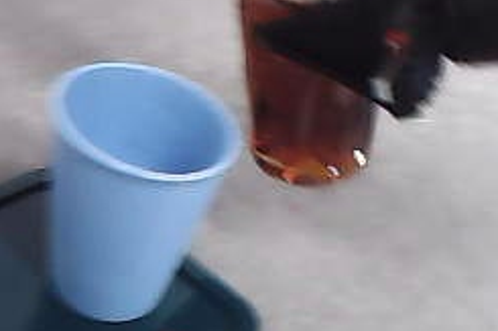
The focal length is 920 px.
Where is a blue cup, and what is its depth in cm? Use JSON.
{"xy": [147, 141], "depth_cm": 47.9}
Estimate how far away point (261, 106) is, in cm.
45.6
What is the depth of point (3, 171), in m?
0.545
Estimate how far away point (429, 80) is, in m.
0.411
